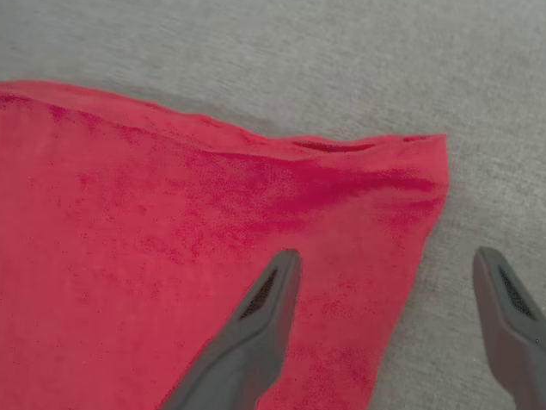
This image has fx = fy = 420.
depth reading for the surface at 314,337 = 5.6 in
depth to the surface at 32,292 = 6.7 in
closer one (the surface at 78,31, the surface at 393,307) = The surface at 393,307
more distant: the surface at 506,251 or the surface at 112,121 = The surface at 112,121
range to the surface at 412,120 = 6.3 in
